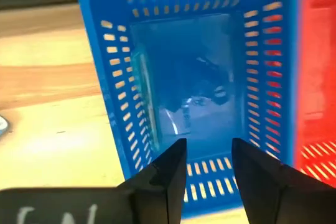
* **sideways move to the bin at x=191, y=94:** 1.2 cm left
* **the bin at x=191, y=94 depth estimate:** 17.2 cm
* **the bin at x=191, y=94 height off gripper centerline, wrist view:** 1.2 cm up
